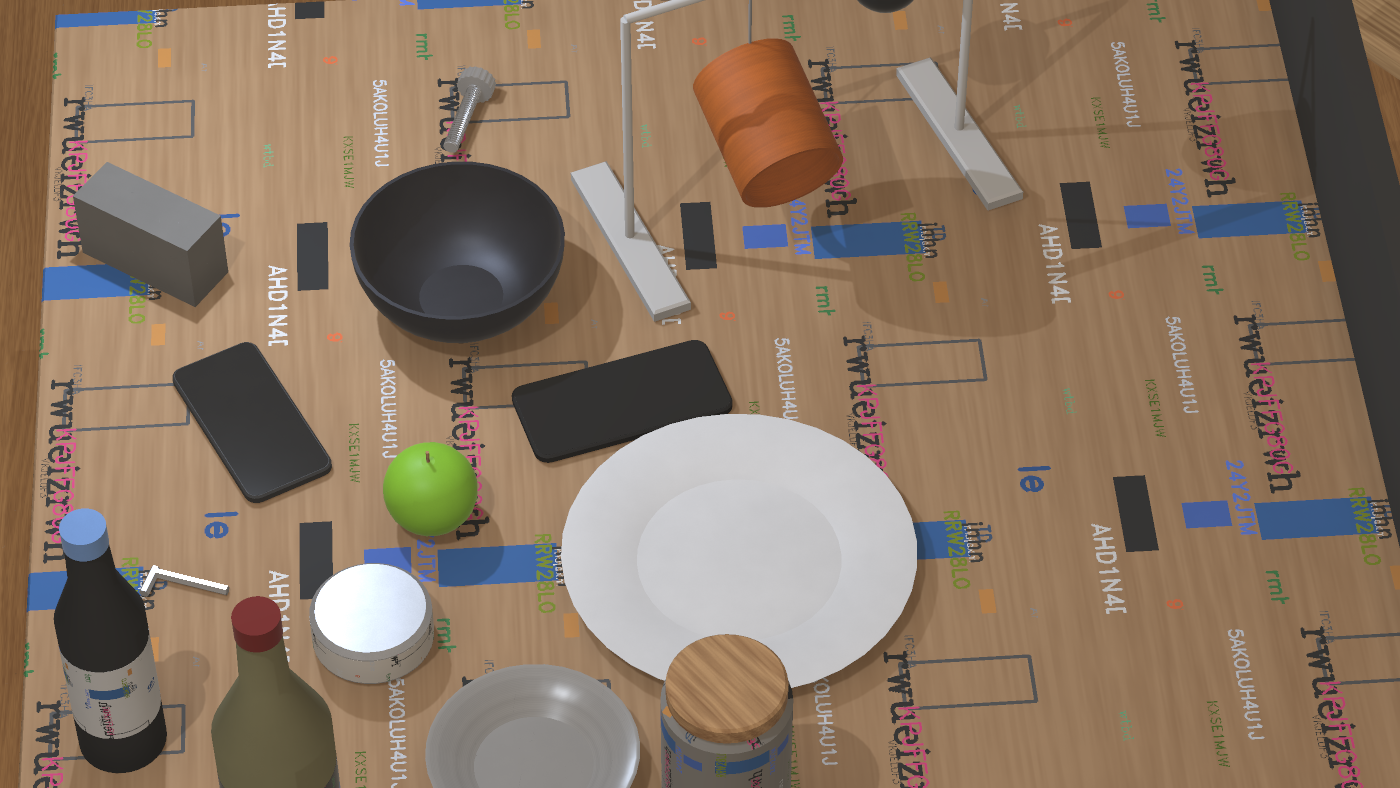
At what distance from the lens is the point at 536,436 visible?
9.391 ft

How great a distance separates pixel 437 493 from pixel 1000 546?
402 mm

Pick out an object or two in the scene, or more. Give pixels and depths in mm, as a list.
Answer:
- plate [740, 545]: 2802 mm
- mug [767, 123]: 2864 mm

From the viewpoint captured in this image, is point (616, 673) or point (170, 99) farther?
point (170, 99)

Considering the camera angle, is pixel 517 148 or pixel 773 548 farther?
pixel 517 148

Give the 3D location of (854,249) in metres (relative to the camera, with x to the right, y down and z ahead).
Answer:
(0.117, -0.110, 2.993)

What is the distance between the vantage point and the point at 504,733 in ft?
8.846

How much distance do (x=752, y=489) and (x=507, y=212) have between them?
307mm

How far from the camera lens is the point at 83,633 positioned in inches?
101.14

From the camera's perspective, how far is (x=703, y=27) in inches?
123.98

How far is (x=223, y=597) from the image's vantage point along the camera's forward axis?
277.7 centimetres

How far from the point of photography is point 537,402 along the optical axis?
2883mm

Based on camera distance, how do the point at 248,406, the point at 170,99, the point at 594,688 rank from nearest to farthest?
the point at 594,688
the point at 248,406
the point at 170,99

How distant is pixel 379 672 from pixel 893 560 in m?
0.371

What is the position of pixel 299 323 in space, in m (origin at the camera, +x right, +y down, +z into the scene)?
(-0.299, -0.053, 2.945)

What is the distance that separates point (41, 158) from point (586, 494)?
4.440 feet

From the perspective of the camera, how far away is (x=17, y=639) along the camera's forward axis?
3604mm

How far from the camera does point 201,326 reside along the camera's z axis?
9.655ft
